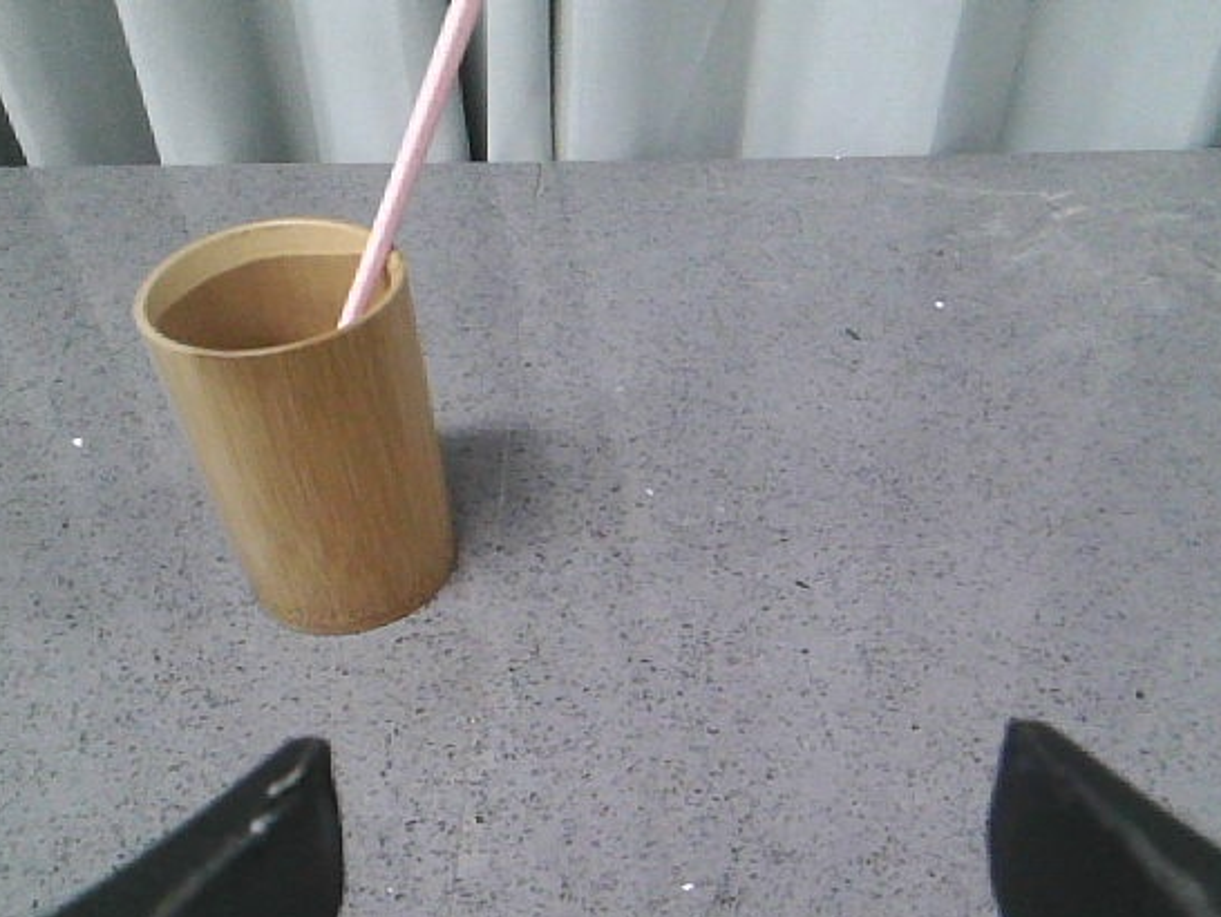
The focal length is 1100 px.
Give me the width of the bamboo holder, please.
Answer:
7.8 centimeters
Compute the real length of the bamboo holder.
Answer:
14.5 centimeters
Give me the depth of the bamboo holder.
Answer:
33.6 centimeters
